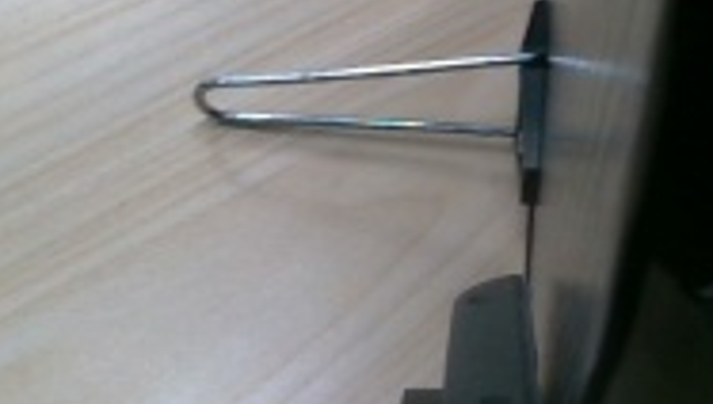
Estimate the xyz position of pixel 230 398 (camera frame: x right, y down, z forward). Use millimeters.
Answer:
(-23, 37, 159)

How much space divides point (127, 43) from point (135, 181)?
1.43 inches

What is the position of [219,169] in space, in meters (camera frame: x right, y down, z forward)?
(-0.028, -0.006, 0.186)

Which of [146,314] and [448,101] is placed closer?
[146,314]

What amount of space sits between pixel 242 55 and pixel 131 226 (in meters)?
0.05

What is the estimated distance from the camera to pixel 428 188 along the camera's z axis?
18.7 centimetres

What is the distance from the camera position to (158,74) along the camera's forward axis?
0.20 metres

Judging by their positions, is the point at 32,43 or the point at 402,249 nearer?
the point at 402,249

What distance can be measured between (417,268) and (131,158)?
0.06 m

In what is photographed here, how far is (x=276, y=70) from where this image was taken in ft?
0.66

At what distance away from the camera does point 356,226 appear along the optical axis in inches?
7.12

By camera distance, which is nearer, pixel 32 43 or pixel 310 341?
pixel 310 341

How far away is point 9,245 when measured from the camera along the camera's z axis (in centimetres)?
17.3

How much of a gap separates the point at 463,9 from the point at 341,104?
0.04 metres

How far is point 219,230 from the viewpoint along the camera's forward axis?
0.584 ft

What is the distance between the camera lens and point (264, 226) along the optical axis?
0.589 feet

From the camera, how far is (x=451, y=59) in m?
0.21

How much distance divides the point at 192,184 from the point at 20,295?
39 mm

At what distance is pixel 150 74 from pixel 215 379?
74 mm

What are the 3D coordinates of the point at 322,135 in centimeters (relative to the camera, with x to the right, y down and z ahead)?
(-0.7, -1.5, 19.2)

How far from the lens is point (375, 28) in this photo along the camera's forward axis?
21.1cm
